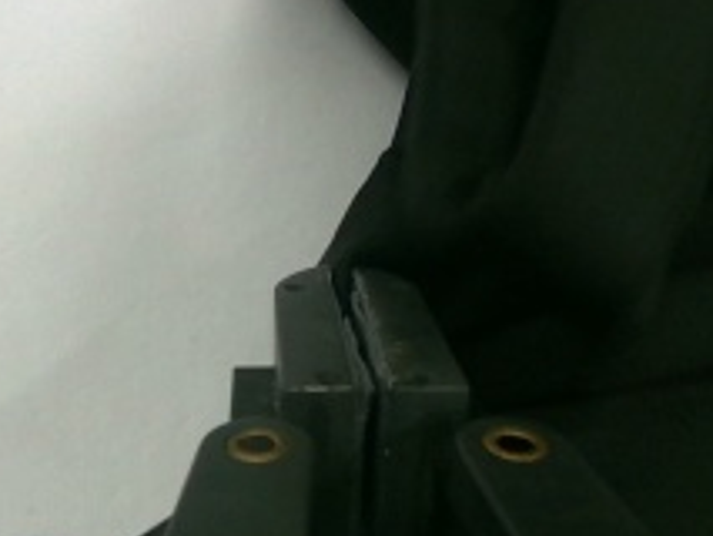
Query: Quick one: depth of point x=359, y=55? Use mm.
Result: Maybe 186 millimetres.
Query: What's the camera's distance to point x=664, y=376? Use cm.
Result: I'd say 15 centimetres.
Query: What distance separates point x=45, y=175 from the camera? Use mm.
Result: About 162 millimetres from the camera.
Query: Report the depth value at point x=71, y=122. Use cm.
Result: Around 17 centimetres.
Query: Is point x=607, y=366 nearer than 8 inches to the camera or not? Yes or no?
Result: yes
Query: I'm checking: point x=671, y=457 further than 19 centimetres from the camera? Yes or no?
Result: no
